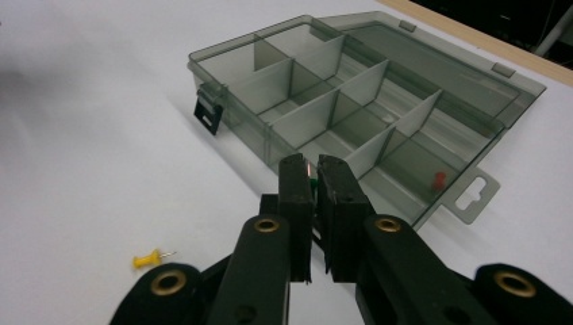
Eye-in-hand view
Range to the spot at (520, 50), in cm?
39.8 cm.
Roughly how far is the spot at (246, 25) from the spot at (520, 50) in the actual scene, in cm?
37.1 cm.
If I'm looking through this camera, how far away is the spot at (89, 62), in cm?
27.9 cm.
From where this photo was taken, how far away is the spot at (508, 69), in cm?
29.8 cm.
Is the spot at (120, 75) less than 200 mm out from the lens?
No.
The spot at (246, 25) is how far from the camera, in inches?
13.7 in.
